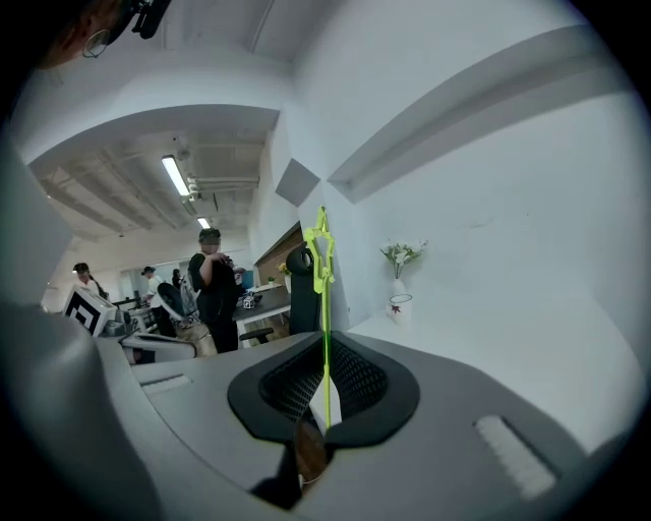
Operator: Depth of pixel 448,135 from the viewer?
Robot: 38.7 centimeters
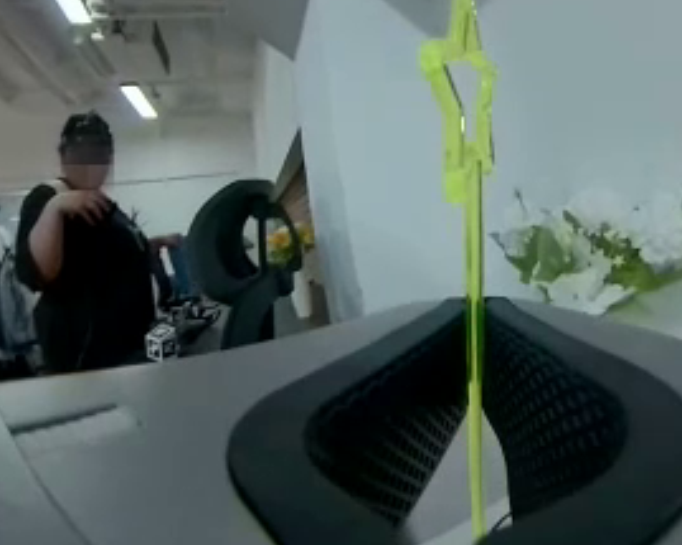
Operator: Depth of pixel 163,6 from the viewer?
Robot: 249.3 centimeters
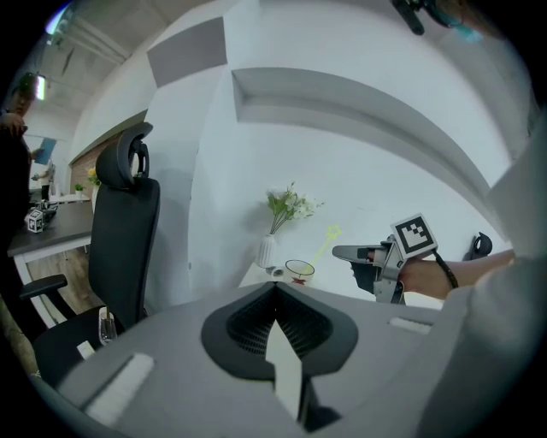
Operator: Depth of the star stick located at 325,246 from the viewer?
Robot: 50.1 centimeters
